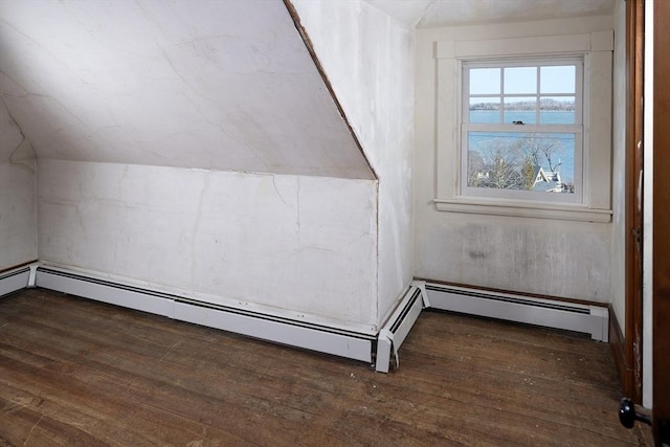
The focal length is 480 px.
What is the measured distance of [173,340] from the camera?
293 cm

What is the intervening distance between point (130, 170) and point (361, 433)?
238cm

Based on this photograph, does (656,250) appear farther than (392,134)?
No

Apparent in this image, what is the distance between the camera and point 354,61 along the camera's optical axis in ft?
7.36

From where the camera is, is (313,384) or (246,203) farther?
(246,203)

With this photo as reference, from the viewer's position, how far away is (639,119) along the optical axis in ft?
5.73

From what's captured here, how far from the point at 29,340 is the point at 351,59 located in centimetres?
256

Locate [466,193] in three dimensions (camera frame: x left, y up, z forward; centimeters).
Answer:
(-92, 21, 334)

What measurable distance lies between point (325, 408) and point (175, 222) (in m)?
1.66

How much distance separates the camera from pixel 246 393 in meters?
2.37

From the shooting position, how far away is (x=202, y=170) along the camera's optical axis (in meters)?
3.04

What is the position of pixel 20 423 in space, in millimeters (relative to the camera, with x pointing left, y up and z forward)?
(1410, -896, 2133)

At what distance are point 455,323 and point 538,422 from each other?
3.47 feet

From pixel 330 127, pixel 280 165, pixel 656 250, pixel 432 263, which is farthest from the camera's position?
pixel 432 263

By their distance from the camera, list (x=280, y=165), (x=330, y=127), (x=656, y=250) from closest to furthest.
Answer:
(x=656, y=250), (x=330, y=127), (x=280, y=165)

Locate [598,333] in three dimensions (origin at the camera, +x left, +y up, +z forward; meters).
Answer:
(-1.60, -0.67, 2.89)

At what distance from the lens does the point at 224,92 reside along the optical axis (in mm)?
2232

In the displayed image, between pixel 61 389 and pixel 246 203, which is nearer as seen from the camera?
pixel 61 389

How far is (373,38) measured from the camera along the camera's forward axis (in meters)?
2.47

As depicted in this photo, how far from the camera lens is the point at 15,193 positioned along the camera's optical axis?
146 inches

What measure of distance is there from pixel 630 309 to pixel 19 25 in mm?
2985

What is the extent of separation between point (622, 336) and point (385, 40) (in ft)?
6.63

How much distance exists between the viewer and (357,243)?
2652 mm
